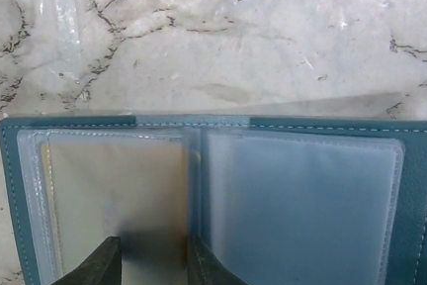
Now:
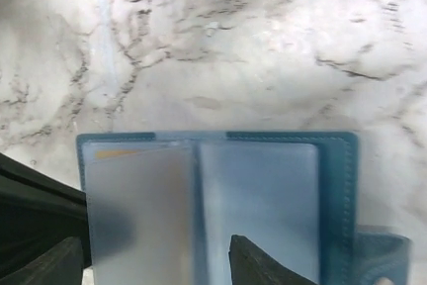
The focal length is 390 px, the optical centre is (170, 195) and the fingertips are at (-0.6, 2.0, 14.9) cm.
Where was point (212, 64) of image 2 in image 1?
[239, 40]
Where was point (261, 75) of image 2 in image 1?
[312, 60]
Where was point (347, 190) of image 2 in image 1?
out of view
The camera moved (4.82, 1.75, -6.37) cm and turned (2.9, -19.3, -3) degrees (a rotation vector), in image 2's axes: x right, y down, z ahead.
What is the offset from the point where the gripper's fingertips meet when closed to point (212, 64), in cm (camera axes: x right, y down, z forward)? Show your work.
In image 1: (239, 40)
Lens distortion: small
Corrected for the turn = (239, 40) rotated by (-2.9, 19.3, 3) degrees = (395, 52)
Parallax in x = 395 - 212 = 183 px
Pixels from centre = 395 - 170 = 225 px
Depth = (focal length · move right - pixels from centre · move ahead) / parallax = (390 · 4.82 - 225 · (-6.37)) / 183 = (1879.8 - (-1433.25)) / 183 = 3313.05 / 183 = 18.1 cm
Right of the camera = (x - centre x) · depth / focal length = (212 - 170) · 18.1 / 390 = 1.9 cm
Down from the camera = (y - centre y) · depth / focal length = (64 - 195) · 18.1 / 390 = -6.1 cm
Offset = (right, down, depth) - fingertips = (1.9, -6.1, 18.1) - (-0.6, 2.0, 14.9) = (2.5, -8.1, 3.2) cm
Would closing now pinch that exact spot? no
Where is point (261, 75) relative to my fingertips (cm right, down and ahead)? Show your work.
In image 1: (312, 60)
Lens distortion: small
Corrected for the turn = (312, 60) rotated by (-2.9, 19.3, 3) degrees = (493, 68)
Parallax in x = 493 - 261 = 232 px
Pixels from centre = 493 - 170 = 323 px
Depth = (focal length · move right - pixels from centre · move ahead) / parallax = (390 · 4.82 - 323 · (-6.37)) / 232 = (1879.8 - (-2057.51)) / 232 = 3937.31 / 232 = 17.0 cm
Right of the camera = (x - centre x) · depth / focal length = (261 - 170) · 17.0 / 390 = 4.0 cm
Down from the camera = (y - centre y) · depth / focal length = (75 - 195) · 17.0 / 390 = -5.2 cm
Offset = (right, down, depth) - fingertips = (4.0, -5.2, 17.0) - (-0.6, 2.0, 14.9) = (4.6, -7.2, 2.1) cm
Would closing now pinch that exact spot? no
